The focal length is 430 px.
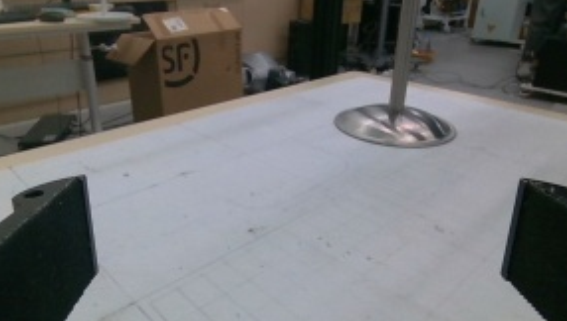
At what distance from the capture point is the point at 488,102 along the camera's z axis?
2.354ft

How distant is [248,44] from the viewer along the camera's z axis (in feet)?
10.365

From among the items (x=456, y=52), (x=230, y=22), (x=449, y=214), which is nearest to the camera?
(x=449, y=214)

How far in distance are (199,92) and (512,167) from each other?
5.362ft

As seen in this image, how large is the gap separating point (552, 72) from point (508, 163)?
2.853 meters

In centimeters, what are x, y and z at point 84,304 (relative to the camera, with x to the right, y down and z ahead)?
(-12.0, 8.7, 24.9)

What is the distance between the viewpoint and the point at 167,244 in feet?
1.021

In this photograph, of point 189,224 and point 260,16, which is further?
point 260,16

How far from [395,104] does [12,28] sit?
4.410 feet

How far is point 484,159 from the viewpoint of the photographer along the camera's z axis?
490 millimetres

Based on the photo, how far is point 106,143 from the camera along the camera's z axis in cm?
48.3

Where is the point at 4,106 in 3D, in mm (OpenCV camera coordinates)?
(-1468, -289, 2160)

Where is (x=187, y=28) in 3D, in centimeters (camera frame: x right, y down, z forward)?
(-41.7, -57.0, 184.1)

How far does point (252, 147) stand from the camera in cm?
49.2

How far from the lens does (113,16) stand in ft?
5.152

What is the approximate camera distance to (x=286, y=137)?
524 millimetres

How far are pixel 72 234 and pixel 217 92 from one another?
78.36 inches

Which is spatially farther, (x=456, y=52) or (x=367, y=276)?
(x=456, y=52)

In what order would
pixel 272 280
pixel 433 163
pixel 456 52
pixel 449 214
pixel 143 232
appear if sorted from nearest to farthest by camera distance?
pixel 272 280, pixel 143 232, pixel 449 214, pixel 433 163, pixel 456 52

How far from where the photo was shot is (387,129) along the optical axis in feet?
1.770

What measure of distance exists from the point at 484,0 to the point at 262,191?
173.22 inches

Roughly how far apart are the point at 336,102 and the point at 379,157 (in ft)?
0.730

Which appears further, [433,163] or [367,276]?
[433,163]
